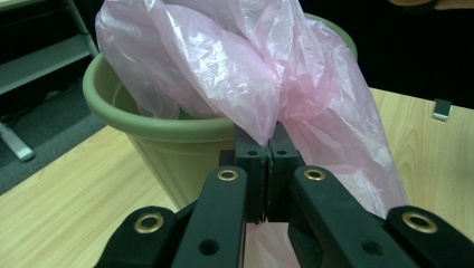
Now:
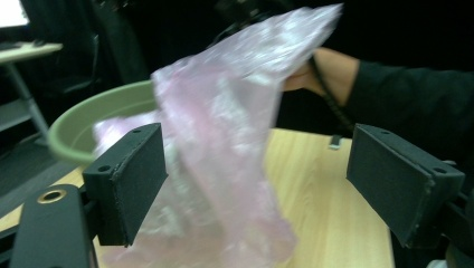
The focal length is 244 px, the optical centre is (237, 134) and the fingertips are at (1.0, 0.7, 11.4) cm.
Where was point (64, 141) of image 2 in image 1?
[100, 95]
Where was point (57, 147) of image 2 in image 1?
[96, 101]
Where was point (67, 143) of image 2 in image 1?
[105, 98]
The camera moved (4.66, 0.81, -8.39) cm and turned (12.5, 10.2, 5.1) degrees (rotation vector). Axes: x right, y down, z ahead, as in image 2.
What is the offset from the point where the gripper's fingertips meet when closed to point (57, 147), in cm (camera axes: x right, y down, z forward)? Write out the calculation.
Same point in image 1: (96, 101)
Lens distortion: small
With the camera's turn undone = (96, 101) rotated by (-12.5, -10.2, -5.1) degrees = (30, 170)
Parallax in x = 30 - 57 = -27 px
Pixels from centre = 30 - 237 = -207 px
Depth = (focal length * move right - pixels from centre * move ahead) / parallax = (244 * 4.66 - (-207) * (-8.39)) / (-27) = (1137.04 - 1736.73) / (-27) = -599.69 / (-27) = 22.2 cm
Right of the camera ~ -16.6 cm
Down from the camera ~ 1.3 cm
From the fingertips = (right, down, depth) - fingertips = (-16.6, 1.3, 22.2) - (1.0, 0.7, 11.4) = (-17.6, 0.6, 10.8) cm
Between the fingers? no
